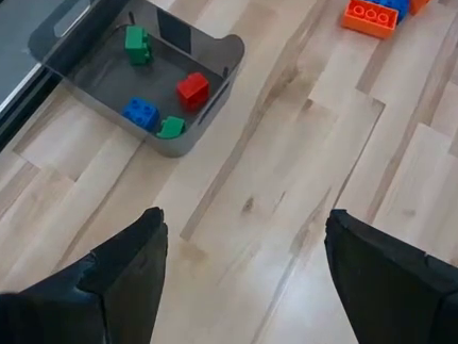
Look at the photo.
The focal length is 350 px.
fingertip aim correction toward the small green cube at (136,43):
Left: 10.5 cm and up: 5.1 cm.
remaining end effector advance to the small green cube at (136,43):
33.1 cm.
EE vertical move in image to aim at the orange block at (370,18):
Up.
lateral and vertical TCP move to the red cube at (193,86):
Left: 3.7 cm and up: 0.5 cm.
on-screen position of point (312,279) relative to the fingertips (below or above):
Below.
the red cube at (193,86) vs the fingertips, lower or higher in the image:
Higher.
